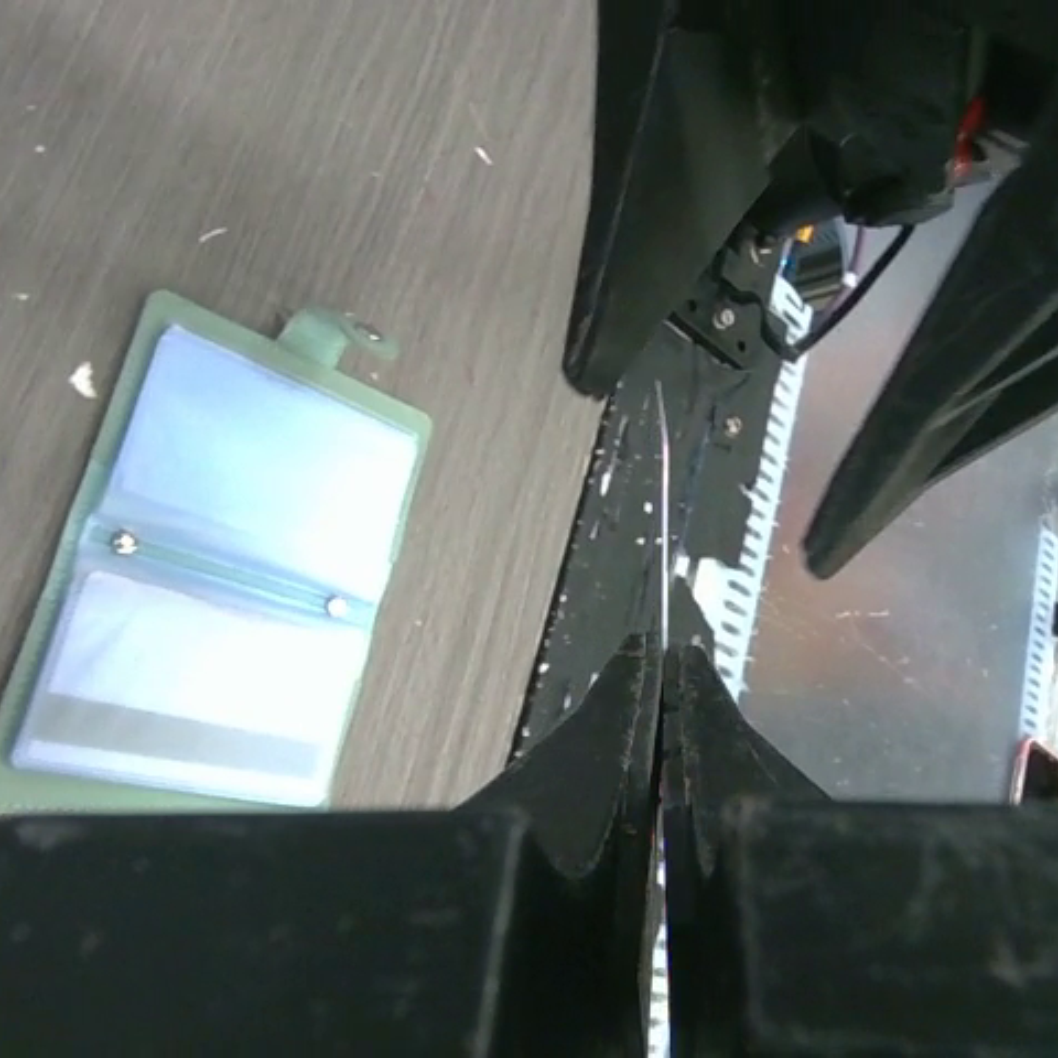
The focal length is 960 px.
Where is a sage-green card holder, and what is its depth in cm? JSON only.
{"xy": [181, 688], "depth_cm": 28.9}
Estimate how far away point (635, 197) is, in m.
0.169
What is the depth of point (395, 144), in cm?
36.5
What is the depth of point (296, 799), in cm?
31.2
